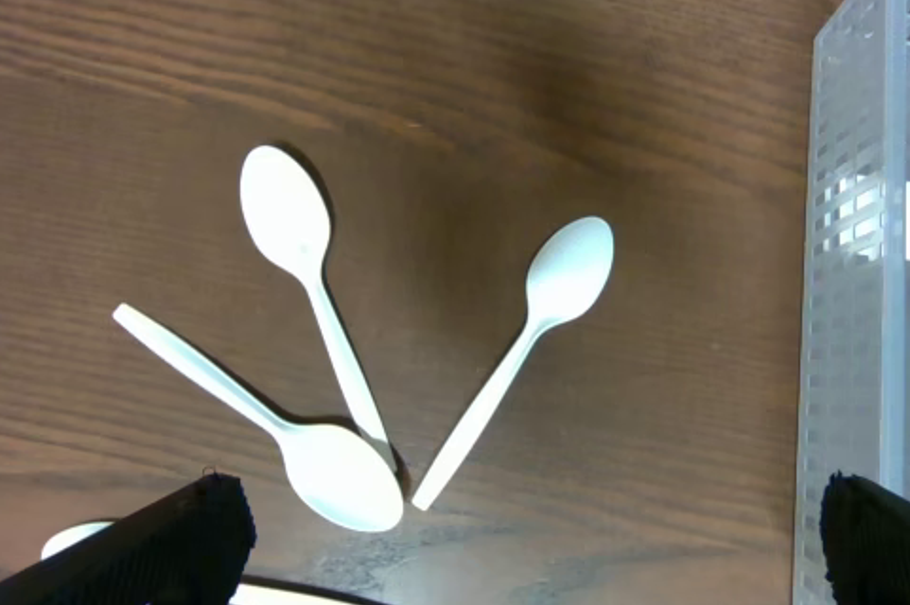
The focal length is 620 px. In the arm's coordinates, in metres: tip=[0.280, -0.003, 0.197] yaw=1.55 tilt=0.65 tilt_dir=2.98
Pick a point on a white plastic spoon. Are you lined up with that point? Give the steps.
White plastic spoon: at (572, 263)
Going straight down, the gripper lands at: (480, 439)
Error right in the picture ≈ 0.044 m
Error up in the picture ≈ 0.088 m
Picture right, in the arm's axes = (cos(yaw), sin(yaw)) = (cos(1.55), sin(1.55)) = (0.021, 1.000)
Picture up, in the arm's axes = (-sin(yaw), cos(yaw)) = (-1.000, 0.021)
Move = error right × picture right + error up × picture up = 0.044 × (0.021, 1.000) + 0.088 × (-1.000, 0.021) = (-0.087, 0.046) m
New position = tip + move = (0.280, -0.003) + (-0.087, 0.046) = (0.193, 0.043) m
Length of the move = √((-0.087)² + 0.046²) = 0.098 m
Lined up (within 0.02 m)? 0.098 ≥ 0.02, so no
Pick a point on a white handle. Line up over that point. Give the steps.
White handle: at (169, 346)
Going straight down, the gripper lands at: (480, 439)
Error right in the picture ≈ -0.150 m
Error up in the picture ≈ 0.042 m
Picture right, in the arm's axes = (cos(yaw), sin(yaw)) = (cos(1.55), sin(1.55)) = (0.021, 1.000)
Picture up, in the arm's axes = (-sin(yaw), cos(yaw)) = (-1.000, 0.021)
Move = error right × picture right + error up × picture up = -0.150 × (0.021, 1.000) + 0.042 × (-1.000, 0.021) = (-0.045, -0.149) m
New position = tip + move = (0.280, -0.003) + (-0.045, -0.149) = (0.235, -0.152) m
Length of the move = √((-0.045)² + (-0.149)²) = 0.156 m
Already lined up (within 0.02 m)? 0.156 ≥ 0.02, so no
